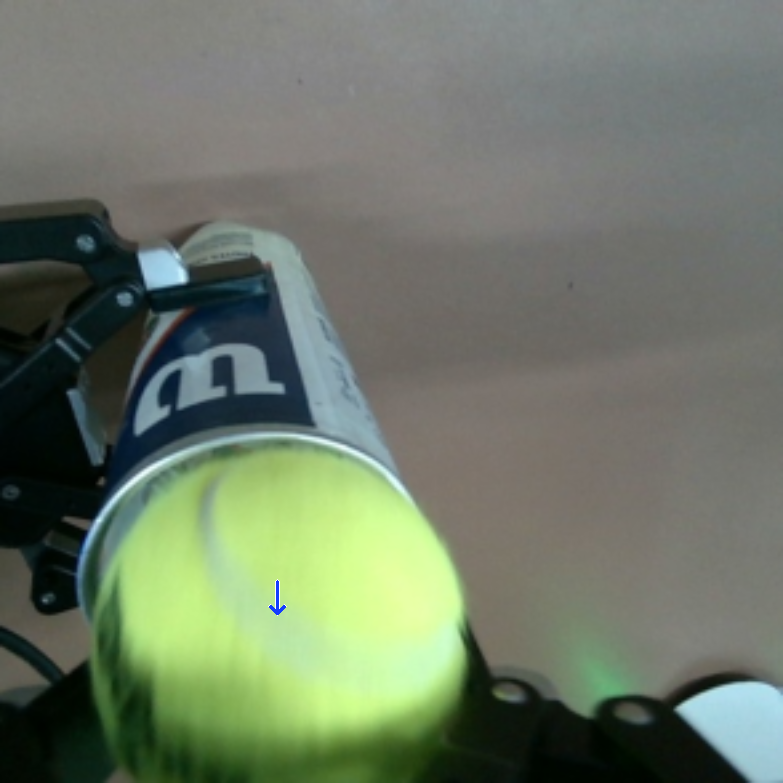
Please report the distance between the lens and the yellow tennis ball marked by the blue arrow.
100 mm

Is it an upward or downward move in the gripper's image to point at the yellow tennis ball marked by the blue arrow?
Up

